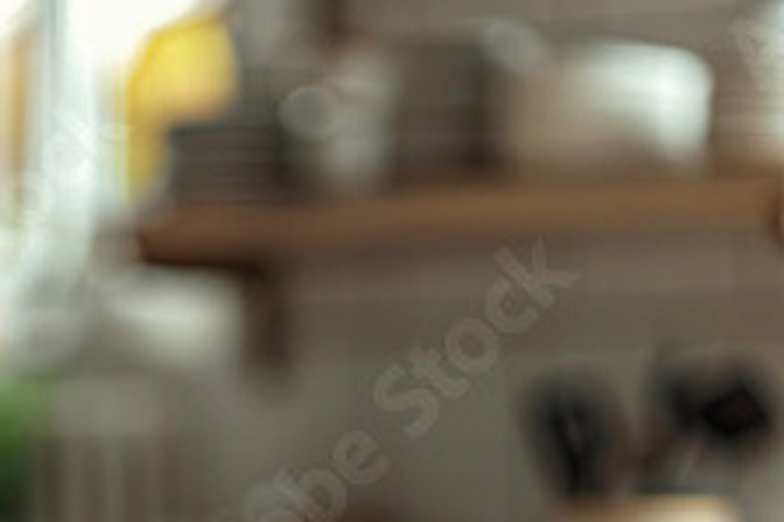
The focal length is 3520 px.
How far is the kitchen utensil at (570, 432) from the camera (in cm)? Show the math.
Edges: (576, 378), (576, 500)
True span ≈ 10.6 cm
Span in the image = 500 - 378 = 122 px
Distance from the camera = focal length · true span / span in the image = 3520 · 10.6 / 122 = 305.8 cm
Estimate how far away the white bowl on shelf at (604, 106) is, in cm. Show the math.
Edges: (495, 106), (711, 106)
True span ≈ 16.9 cm
Span in the image = 711 - 495 = 216 px
Distance from the camera = focal length · true span / span in the image = 3520 · 16.9 / 216 = 275.4 cm
